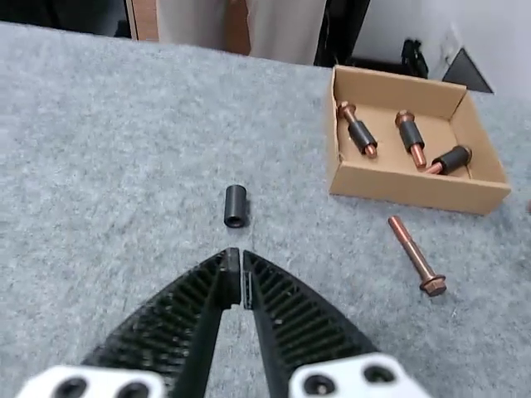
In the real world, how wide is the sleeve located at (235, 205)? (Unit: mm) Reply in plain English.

The physical width of the sleeve located at (235, 205) comes out to 19 millimeters.

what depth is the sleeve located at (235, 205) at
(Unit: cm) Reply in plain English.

In this image, the depth of the sleeve located at (235, 205) is roughly 31.4 centimeters.

